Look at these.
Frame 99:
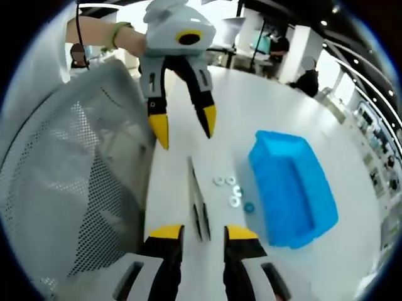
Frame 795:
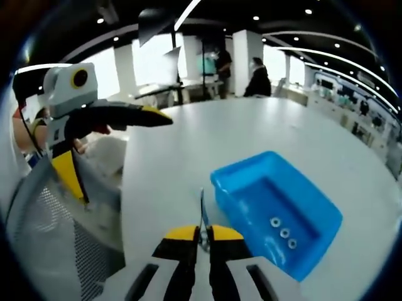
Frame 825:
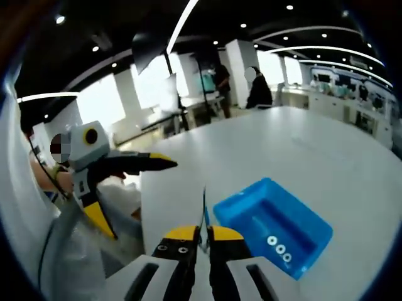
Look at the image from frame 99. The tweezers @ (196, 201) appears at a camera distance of 6.6 inches.
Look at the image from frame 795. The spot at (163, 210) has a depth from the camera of 7.5 inches.
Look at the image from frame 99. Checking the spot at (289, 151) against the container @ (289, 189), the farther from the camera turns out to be the spot at (289, 151).
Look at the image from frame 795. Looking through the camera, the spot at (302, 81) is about 140.9 inches away.
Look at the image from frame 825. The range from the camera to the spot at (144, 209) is 11.9 inches.
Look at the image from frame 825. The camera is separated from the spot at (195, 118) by 108.3 inches.
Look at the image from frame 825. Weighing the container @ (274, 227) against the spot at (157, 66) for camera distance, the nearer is the container @ (274, 227).
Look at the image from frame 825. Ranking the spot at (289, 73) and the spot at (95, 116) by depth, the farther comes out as the spot at (289, 73).
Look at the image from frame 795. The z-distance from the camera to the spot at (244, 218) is 4.9 inches.
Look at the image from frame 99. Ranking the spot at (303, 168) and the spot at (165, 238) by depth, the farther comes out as the spot at (303, 168).
